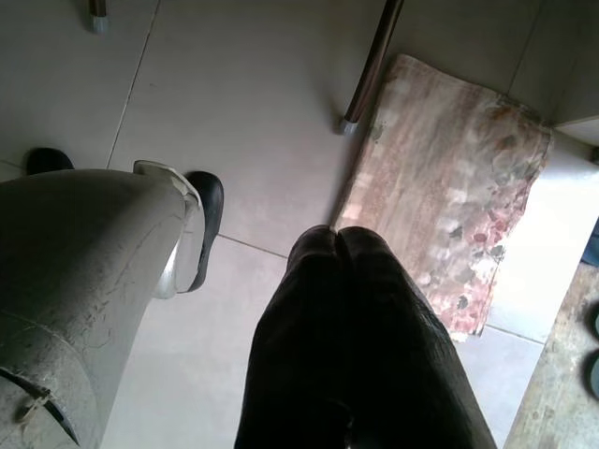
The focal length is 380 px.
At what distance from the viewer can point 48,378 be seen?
0.09m

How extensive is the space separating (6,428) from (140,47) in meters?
0.63

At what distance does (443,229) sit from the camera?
665mm

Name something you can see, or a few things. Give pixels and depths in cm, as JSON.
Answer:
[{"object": "patterned mat", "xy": [448, 187], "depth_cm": 65.7}]

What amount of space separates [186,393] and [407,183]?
1.747ft

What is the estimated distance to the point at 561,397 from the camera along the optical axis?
2.521 ft

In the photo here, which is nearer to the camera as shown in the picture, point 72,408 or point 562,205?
point 72,408

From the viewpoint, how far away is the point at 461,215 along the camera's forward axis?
0.66m

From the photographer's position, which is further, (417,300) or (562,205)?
(562,205)

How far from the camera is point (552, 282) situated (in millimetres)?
694

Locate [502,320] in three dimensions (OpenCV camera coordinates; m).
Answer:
(0.370, 0.187, 0.696)

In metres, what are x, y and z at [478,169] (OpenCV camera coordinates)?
(0.307, -0.086, 0.656)

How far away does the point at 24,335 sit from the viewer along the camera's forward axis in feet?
0.31

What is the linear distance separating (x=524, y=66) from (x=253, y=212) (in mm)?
525

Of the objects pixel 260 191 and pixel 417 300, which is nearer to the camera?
pixel 417 300

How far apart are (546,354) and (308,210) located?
1.876 ft

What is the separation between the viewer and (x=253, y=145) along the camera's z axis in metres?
0.63

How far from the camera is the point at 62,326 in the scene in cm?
10.3
